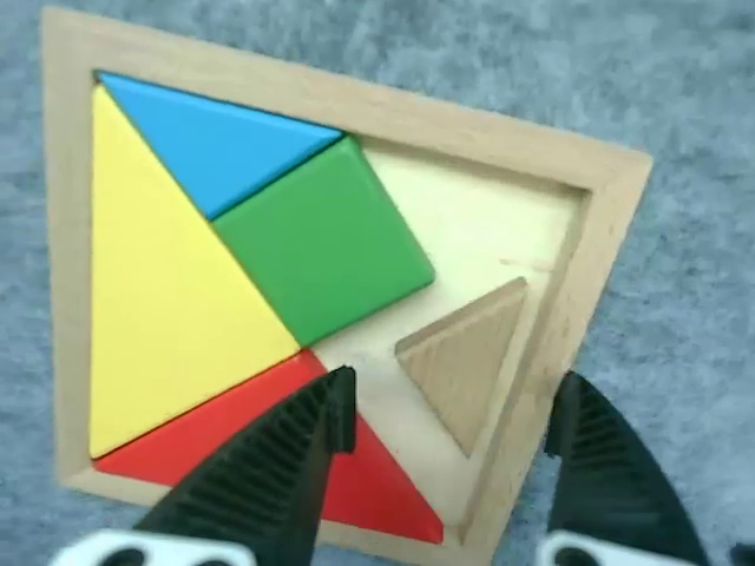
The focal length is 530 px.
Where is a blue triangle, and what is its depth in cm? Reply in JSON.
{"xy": [214, 135], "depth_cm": 11.0}
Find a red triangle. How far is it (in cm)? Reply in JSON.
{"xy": [355, 473], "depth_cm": 14.4}
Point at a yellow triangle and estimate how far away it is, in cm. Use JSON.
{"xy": [166, 271], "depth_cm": 12.4}
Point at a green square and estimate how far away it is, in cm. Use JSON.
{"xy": [320, 242], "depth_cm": 11.7}
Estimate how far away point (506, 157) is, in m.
0.111
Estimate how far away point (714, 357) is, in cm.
13.1
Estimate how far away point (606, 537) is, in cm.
7.7
